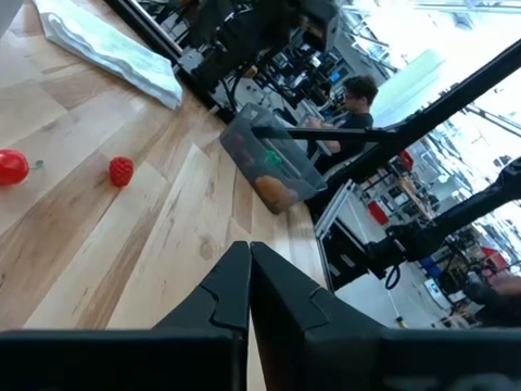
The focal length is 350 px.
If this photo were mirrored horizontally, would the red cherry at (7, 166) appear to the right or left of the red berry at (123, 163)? right
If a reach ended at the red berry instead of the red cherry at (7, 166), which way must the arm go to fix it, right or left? left
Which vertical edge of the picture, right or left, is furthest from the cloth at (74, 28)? right
